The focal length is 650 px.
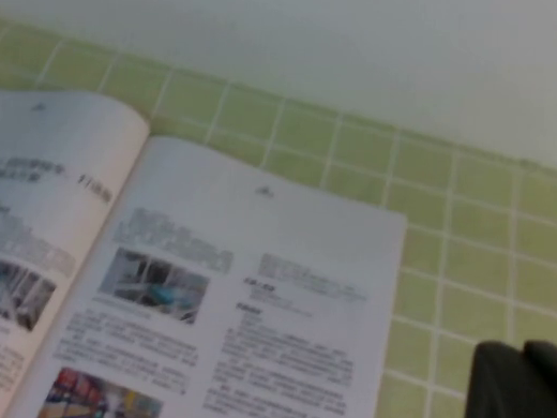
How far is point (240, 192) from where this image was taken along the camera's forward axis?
476 millimetres

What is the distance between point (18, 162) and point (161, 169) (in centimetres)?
9.8

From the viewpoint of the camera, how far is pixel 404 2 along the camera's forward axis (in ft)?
1.474

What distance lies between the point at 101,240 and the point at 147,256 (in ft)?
0.112

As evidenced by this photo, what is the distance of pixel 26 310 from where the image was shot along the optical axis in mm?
381

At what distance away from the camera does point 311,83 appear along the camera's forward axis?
1.726 feet

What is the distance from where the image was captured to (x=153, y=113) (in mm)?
513

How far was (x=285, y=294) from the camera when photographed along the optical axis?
43.2cm

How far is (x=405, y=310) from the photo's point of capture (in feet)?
1.437

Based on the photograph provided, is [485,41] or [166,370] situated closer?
[166,370]

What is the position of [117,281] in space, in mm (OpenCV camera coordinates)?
(-105, 47, 422)

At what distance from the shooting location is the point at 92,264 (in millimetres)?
428

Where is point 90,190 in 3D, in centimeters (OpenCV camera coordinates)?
(-12.6, -1.3, 43.2)

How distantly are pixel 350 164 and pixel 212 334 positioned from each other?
17.9cm

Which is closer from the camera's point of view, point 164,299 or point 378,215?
point 164,299

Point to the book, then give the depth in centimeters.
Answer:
(187, 287), 42.5 centimeters

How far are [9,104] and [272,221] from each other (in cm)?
22.2

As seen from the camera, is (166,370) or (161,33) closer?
(166,370)
